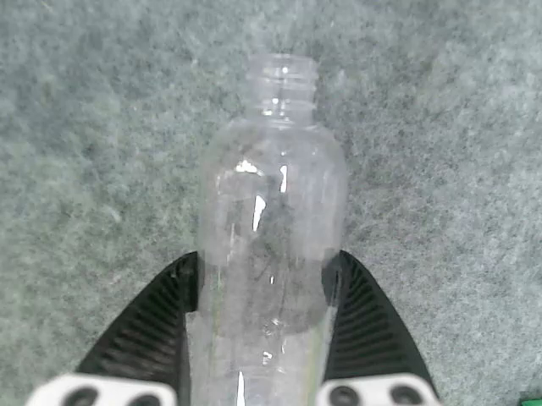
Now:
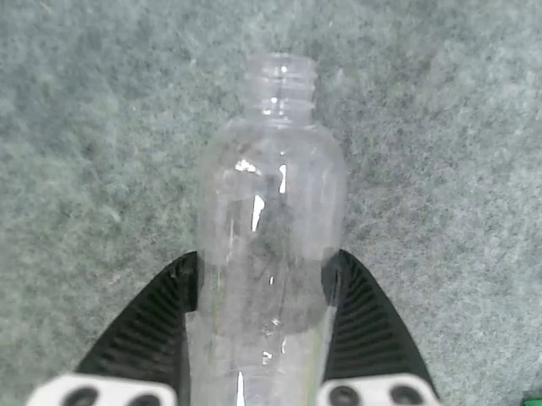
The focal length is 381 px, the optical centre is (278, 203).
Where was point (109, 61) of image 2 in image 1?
[111, 61]
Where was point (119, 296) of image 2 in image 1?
[120, 296]
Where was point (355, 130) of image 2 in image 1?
[356, 131]
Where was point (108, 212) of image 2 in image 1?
[109, 212]
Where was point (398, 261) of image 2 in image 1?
[398, 262]
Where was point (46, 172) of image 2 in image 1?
[47, 172]
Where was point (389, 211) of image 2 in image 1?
[390, 212]
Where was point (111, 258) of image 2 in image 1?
[111, 258]
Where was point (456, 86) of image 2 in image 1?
[457, 87]
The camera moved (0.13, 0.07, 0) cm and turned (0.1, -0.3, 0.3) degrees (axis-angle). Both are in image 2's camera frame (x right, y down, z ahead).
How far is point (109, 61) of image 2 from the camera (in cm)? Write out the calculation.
Match in image 1: (111, 61)
Lens distortion: small
With the camera's turn undone = (111, 61) rotated by (-0.1, 0.3, -0.3) degrees = (113, 63)
Parallax in x = 113 - 109 = 4 px, too small to triangulate
Estimated depth ≈ 12.1 cm
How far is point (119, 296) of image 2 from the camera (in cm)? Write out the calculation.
Match in image 1: (120, 296)
Lens distortion: small
With the camera's turn undone = (120, 296) rotated by (-0.1, 0.3, -0.3) degrees = (123, 297)
Parallax in x = 123 - 119 = 4 px, too small to triangulate
Estimated depth ≈ 14.2 cm
